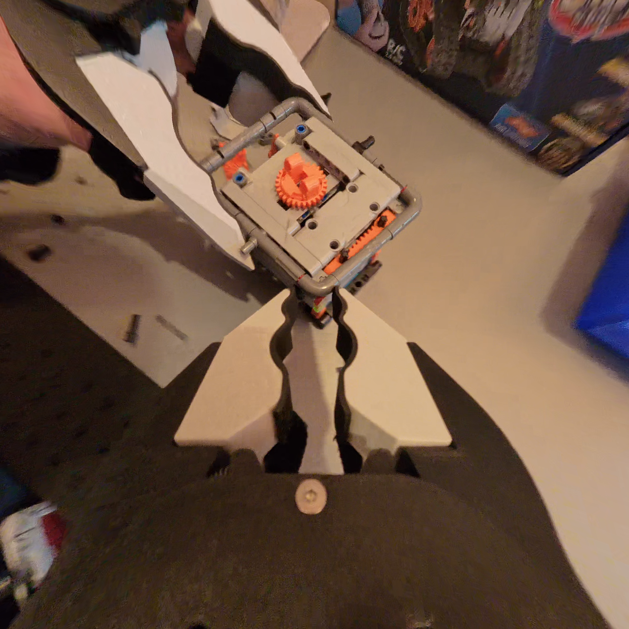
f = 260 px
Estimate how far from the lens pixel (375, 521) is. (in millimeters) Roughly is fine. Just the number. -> 46
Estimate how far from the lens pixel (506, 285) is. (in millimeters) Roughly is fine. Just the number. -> 248
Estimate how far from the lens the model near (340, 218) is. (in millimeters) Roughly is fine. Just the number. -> 142
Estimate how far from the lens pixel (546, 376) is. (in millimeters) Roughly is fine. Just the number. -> 228
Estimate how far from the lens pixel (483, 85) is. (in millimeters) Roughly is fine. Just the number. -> 263
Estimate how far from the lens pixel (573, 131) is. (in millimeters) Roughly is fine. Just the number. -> 243
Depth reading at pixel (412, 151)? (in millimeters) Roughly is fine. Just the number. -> 280
